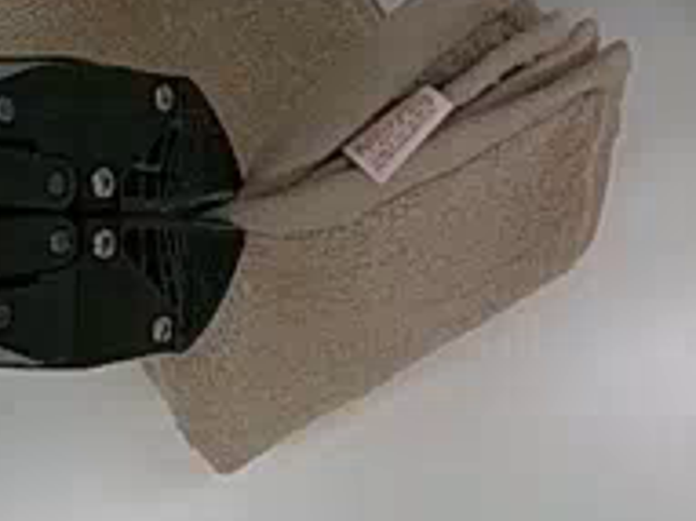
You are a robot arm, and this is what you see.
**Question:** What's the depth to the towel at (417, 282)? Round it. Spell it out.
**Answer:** thirty-five centimetres

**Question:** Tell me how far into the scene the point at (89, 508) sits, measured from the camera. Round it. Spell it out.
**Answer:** thirty-nine centimetres

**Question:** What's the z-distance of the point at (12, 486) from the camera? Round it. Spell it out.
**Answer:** thirty-eight centimetres

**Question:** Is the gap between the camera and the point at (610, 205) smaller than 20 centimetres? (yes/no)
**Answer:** no

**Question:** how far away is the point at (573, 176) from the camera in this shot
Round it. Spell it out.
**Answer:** thirty-four centimetres

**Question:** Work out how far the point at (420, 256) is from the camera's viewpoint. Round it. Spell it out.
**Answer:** thirty-four centimetres

